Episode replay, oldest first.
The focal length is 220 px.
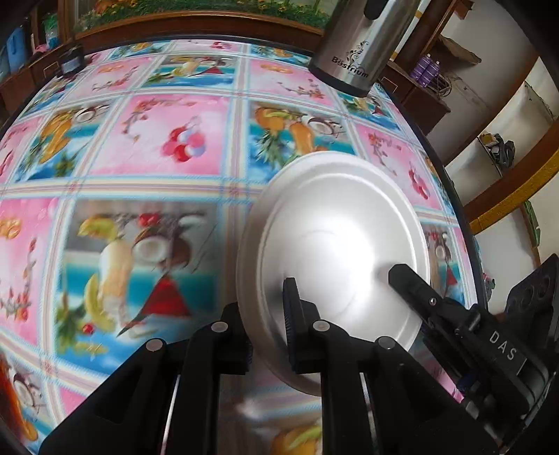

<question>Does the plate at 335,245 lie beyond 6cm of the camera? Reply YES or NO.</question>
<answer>YES</answer>
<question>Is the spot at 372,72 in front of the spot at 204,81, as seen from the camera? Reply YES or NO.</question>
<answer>NO</answer>
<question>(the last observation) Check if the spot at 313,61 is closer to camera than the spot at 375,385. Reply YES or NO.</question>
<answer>NO</answer>
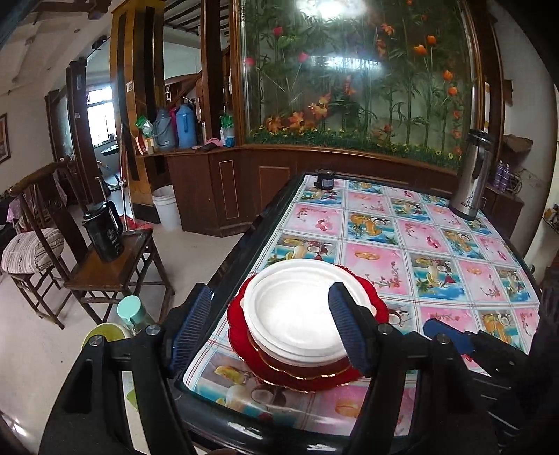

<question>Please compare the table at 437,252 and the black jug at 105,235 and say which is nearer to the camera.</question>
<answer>the table</answer>
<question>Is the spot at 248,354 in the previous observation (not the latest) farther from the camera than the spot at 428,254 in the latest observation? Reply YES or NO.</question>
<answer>NO</answer>
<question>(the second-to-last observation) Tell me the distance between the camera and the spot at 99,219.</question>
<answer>12.3cm</answer>
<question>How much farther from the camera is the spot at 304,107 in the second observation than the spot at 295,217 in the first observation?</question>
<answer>115.4cm</answer>
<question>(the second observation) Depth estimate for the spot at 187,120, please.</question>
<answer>142.7cm</answer>
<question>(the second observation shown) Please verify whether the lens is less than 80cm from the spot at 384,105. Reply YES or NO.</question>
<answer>NO</answer>
